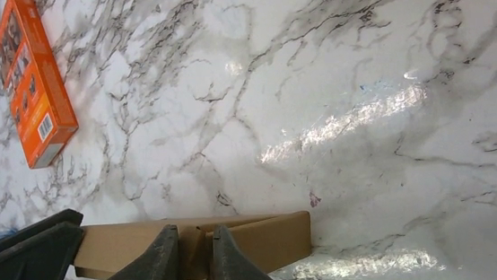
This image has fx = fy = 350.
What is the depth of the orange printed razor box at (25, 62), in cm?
39.6
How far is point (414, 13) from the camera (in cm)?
15.3
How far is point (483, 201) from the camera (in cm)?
14.6
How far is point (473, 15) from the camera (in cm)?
13.9
